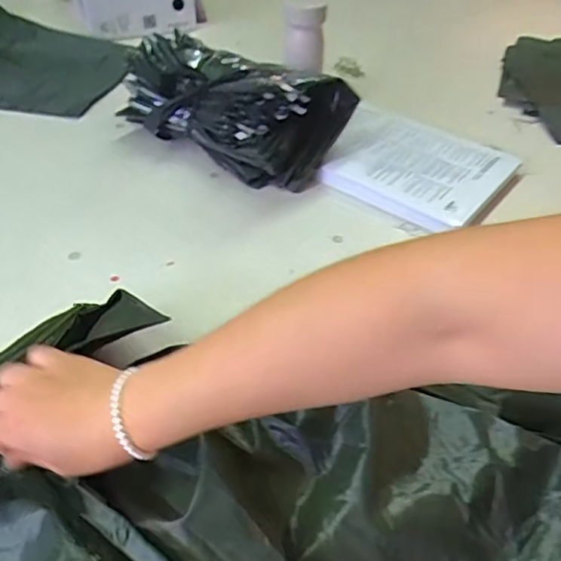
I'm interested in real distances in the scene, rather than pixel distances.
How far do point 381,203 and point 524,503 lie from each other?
42.1 centimetres

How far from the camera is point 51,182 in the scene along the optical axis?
2.590 ft

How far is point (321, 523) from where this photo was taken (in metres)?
0.372

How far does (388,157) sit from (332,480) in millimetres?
533

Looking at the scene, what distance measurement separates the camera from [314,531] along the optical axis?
1.218 ft

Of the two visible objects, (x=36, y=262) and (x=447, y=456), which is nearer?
(x=447, y=456)

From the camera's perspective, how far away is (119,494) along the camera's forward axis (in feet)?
1.212

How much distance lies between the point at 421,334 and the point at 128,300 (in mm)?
356

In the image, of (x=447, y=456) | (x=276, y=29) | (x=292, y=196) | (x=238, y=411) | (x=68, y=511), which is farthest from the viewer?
(x=276, y=29)

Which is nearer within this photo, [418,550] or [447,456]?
[418,550]

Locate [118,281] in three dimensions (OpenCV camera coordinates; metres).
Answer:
(-0.190, 0.001, 0.631)

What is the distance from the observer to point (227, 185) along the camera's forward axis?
755mm

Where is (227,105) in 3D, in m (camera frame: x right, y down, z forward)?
(-0.074, -0.244, 0.753)

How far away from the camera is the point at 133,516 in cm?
35.8

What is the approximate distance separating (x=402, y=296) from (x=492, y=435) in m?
0.226

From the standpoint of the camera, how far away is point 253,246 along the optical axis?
673mm

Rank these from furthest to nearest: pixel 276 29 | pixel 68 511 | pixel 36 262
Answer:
pixel 276 29 > pixel 36 262 > pixel 68 511

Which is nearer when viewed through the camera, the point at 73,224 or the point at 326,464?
the point at 326,464

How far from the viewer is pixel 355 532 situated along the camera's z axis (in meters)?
0.364

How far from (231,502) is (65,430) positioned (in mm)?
117

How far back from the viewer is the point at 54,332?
503 millimetres

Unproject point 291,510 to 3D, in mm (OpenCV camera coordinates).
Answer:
(8, 164, 384)

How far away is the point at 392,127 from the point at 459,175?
144 mm
